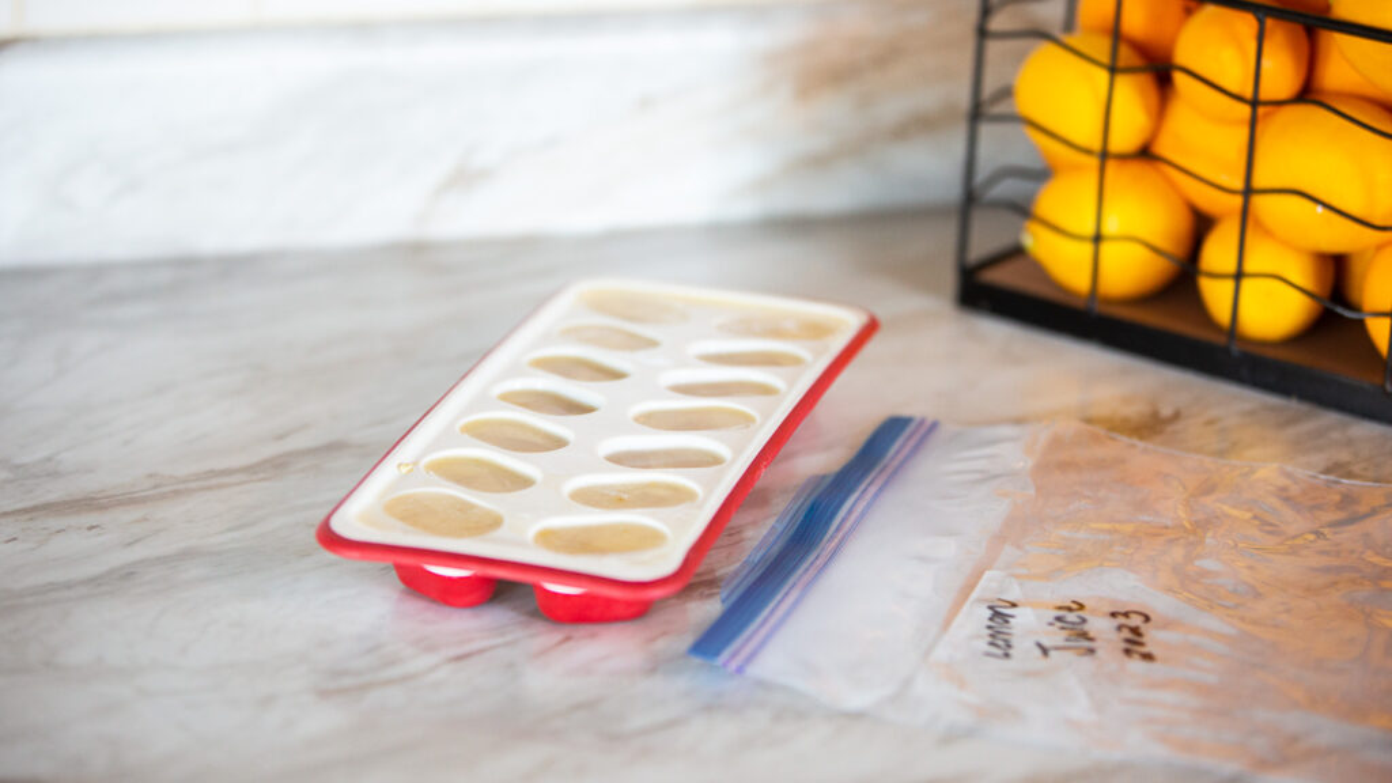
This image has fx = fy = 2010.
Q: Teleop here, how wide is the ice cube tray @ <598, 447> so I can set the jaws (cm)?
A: 11.5 cm
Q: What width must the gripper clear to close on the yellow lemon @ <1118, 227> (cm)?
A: 6.0 cm
